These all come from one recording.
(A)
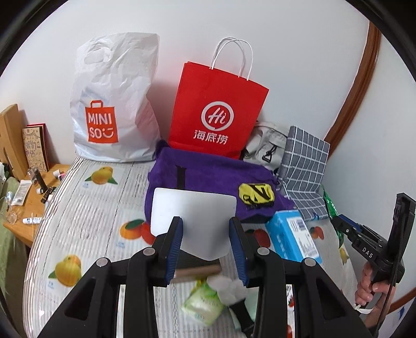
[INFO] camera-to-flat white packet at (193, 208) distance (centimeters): 12.8
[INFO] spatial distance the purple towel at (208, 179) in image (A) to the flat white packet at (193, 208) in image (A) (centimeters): 30.5
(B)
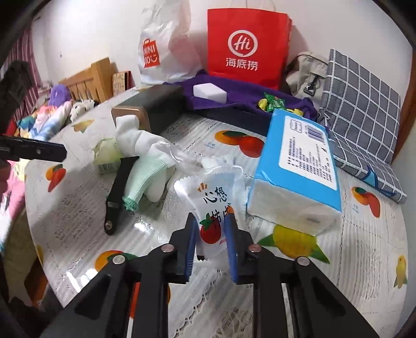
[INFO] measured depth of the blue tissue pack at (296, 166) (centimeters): 12.9
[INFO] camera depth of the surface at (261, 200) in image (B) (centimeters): 13.5
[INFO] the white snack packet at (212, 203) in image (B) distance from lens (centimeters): 11.4
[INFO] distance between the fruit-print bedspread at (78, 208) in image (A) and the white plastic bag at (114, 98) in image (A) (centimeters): 23.7
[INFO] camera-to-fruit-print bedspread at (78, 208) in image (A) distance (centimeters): 25.5
